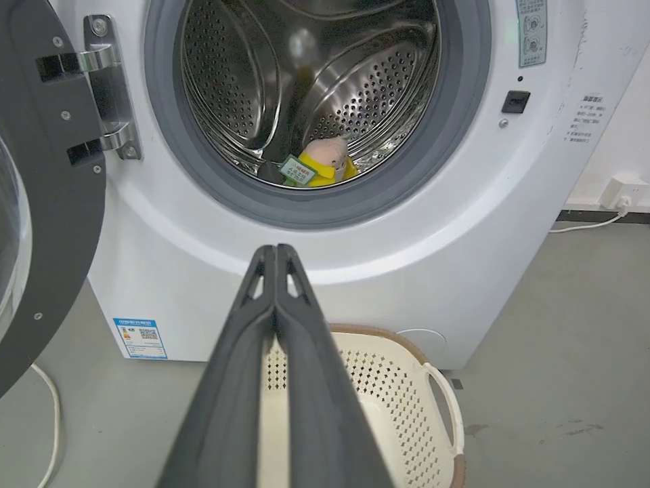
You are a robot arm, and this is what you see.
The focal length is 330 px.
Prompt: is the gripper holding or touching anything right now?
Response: nothing, jaws are empty

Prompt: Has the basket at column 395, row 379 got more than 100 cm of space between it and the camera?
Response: Nope

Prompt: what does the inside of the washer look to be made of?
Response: It looks like shiny perforated metal.

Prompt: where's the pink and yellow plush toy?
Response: The plush toy is in the drum of the washing machine.

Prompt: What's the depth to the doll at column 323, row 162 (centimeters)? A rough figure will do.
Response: 51 cm

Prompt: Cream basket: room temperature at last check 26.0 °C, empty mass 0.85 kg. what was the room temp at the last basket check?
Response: It was 26.0 °C.

